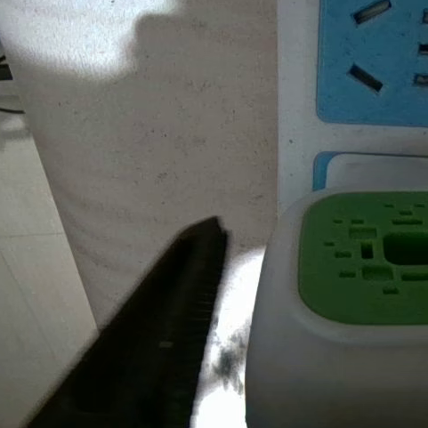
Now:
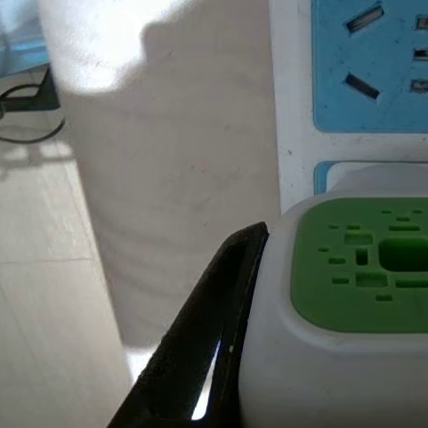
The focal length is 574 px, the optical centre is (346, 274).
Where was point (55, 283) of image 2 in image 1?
[58, 255]
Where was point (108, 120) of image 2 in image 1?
[58, 79]
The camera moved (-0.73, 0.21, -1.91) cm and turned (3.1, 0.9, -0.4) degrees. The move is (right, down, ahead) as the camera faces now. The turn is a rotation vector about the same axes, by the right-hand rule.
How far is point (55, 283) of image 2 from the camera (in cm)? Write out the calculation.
Match in image 1: (58, 255)
Lens distortion: small
Corrected for the turn = (58, 255) rotated by (-3.1, -0.9, 0.4) degrees = (47, 284)
Shift in x = 47 - 55 = -8 px, too small to triangulate
Depth by eye ~ 121.1 cm
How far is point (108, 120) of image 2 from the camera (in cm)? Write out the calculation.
Match in image 1: (58, 79)
Lens distortion: small
Corrected for the turn = (58, 79) rotated by (-3.1, -0.9, 0.4) degrees = (53, 110)
Shift in x = 53 - 108 = -55 px
Pixels from centre = 53 - 346 = -293 px
Depth = (focal length * move right - pixels from centre * move ahead) / shift = (574 * (-0.73) - (-293) * (-1.91)) / (-55) = (-419.02 - 559.63) / (-55) = -978.65 / (-55) = 17.8 cm
